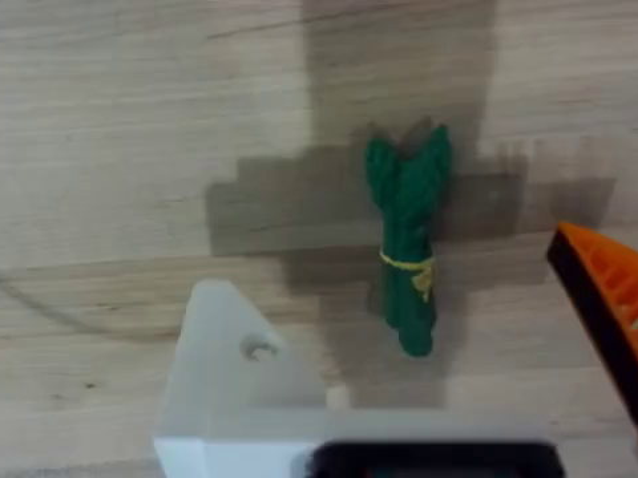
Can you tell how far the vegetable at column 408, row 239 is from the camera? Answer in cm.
Roughly 19.1 cm from the viewpoint.
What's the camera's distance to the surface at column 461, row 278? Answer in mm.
The surface at column 461, row 278 sits about 228 mm away.
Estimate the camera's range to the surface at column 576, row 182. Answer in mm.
The camera is 208 mm from the surface at column 576, row 182.
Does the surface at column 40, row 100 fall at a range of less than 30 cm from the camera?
Yes
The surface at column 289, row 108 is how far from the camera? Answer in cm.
Looks like 18.1 cm.
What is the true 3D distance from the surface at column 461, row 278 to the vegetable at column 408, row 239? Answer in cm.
Roughly 5.2 cm.
